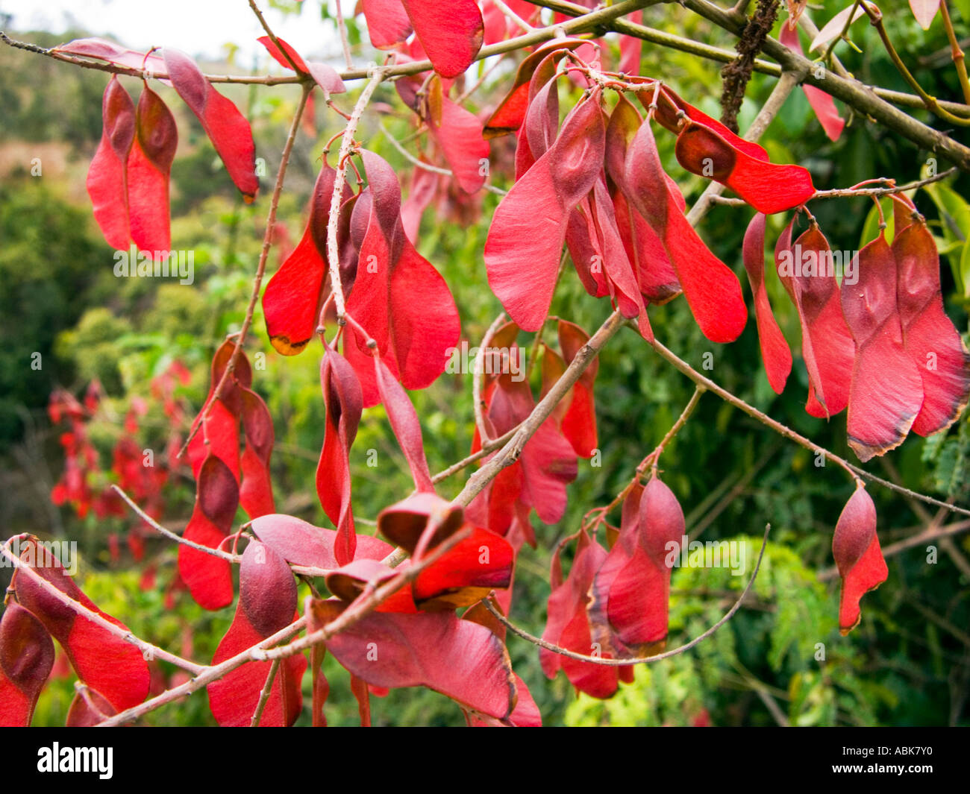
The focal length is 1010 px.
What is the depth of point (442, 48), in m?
0.27
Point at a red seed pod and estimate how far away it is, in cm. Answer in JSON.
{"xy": [248, 631], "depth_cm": 25.4}
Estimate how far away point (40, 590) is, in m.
0.27
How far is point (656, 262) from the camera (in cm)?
26.3
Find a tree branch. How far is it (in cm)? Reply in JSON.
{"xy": [636, 659], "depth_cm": 28.7}
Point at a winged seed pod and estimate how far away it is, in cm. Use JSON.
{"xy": [857, 555], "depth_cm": 29.1}
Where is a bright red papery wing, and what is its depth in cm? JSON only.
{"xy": [542, 216], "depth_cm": 24.9}
